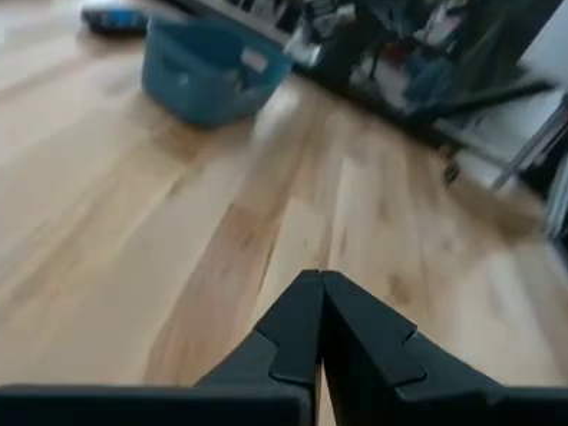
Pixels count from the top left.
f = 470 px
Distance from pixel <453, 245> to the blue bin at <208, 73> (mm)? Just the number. 301
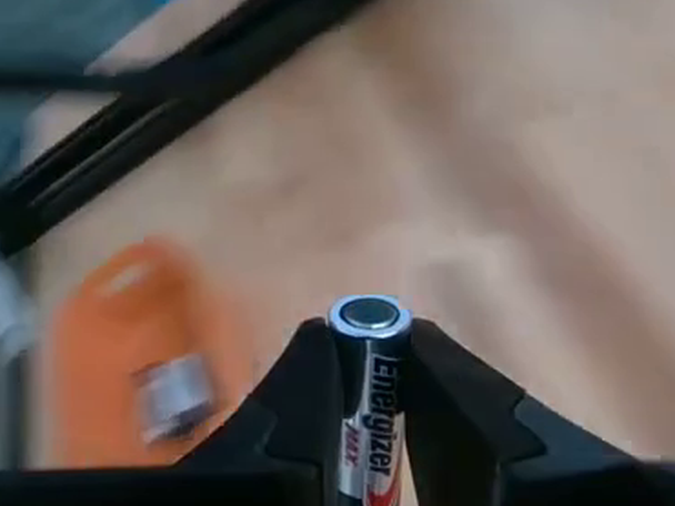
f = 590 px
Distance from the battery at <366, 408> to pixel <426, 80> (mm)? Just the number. 332
